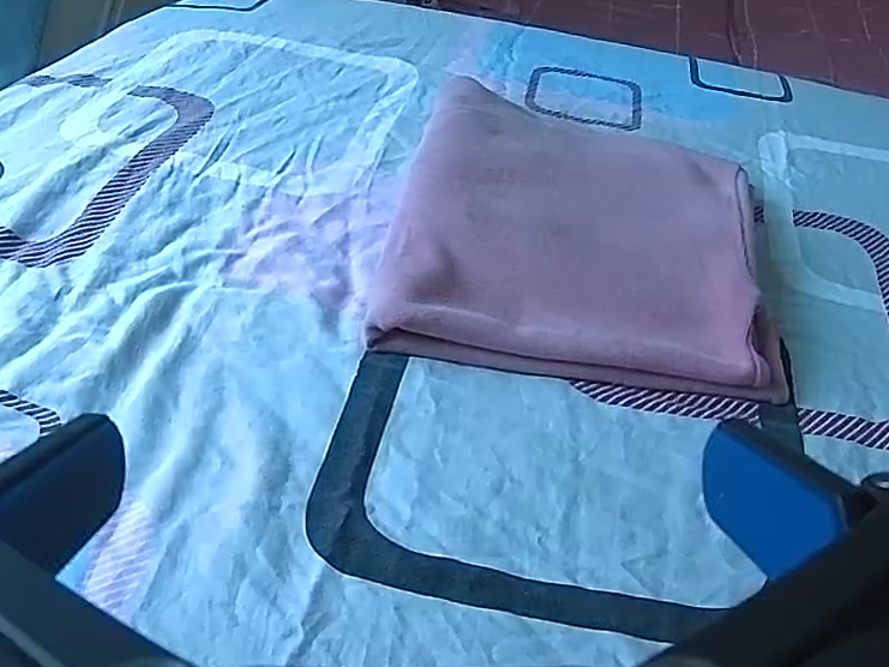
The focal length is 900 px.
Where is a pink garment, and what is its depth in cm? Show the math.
Position in the image: (542, 246)
Edge pixels: (399, 209), (753, 269)
Size in the image = √((753 − 399)² + (269 − 209)²) = 359 px
True size ≈ 22.8 cm
Depth = focal length × true size / size in the image = 900 × 22.8 / 359 = 57.2 cm
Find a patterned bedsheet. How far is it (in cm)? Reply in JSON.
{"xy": [149, 235], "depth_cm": 58.5}
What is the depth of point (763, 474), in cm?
11.3
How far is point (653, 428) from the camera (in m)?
0.475
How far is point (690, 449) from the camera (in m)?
0.461
